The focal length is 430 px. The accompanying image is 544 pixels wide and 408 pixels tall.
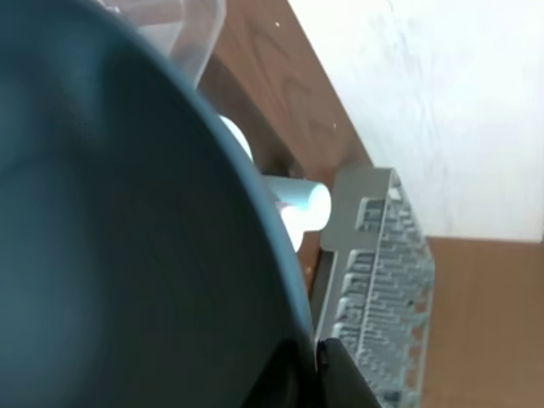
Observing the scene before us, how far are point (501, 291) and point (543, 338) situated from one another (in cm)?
14.2

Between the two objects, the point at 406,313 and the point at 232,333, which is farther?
the point at 406,313

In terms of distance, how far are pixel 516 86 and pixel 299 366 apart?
2.255ft

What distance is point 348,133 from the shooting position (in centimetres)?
80.1

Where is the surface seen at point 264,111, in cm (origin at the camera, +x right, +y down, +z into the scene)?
(-0.9, -12.0, 55.7)

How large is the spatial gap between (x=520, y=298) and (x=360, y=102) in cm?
67.3

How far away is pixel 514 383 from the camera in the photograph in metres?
0.94

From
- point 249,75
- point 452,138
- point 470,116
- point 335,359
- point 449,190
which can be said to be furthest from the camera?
point 449,190

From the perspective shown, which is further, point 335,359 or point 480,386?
point 480,386

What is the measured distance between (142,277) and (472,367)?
1071 millimetres

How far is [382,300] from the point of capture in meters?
0.83

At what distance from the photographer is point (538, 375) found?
92.2 centimetres

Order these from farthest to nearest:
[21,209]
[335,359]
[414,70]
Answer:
[414,70], [21,209], [335,359]

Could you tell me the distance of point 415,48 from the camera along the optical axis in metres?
0.61

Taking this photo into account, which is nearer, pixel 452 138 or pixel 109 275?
pixel 109 275

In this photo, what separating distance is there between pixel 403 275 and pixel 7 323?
863mm

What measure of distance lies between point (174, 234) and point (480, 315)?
109.5 centimetres

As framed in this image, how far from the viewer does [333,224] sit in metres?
0.71

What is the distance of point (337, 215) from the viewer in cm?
71.9

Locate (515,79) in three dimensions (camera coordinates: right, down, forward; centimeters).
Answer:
(36.4, -18.6, 60.7)

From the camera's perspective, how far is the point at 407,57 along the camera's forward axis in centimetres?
62.6

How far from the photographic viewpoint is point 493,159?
79.6cm

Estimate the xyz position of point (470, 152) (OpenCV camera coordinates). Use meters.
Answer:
(0.383, -0.100, 0.793)
